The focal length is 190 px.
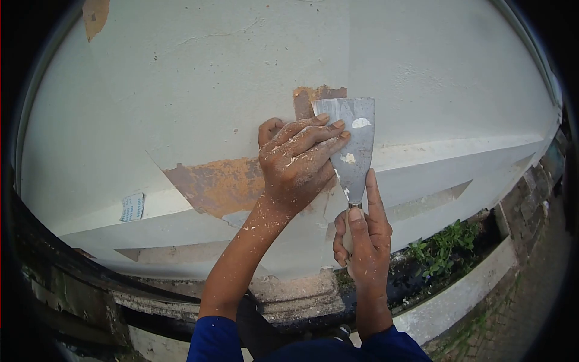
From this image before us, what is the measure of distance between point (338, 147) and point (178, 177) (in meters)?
0.232

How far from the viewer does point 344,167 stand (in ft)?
0.664

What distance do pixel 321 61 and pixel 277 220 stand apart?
188 mm

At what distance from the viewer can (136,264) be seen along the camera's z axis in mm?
1093

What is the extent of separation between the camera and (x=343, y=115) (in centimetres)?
18.8

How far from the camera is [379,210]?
194 millimetres

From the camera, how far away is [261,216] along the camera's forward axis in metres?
0.234

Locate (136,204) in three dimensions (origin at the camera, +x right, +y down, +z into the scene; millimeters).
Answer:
(-381, 38, 325)

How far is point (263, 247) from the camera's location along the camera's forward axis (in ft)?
0.789

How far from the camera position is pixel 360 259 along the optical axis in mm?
182

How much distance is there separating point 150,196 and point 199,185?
0.192 meters

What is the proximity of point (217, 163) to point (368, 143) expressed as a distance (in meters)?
0.195

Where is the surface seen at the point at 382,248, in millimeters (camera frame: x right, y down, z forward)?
(99, 67, 185)

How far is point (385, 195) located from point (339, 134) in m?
0.293

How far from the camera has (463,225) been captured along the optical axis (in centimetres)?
165.7

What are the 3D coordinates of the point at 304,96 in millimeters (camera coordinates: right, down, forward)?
(10, -99, 182)

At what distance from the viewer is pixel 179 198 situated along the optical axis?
0.320 m

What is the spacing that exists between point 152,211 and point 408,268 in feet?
7.284
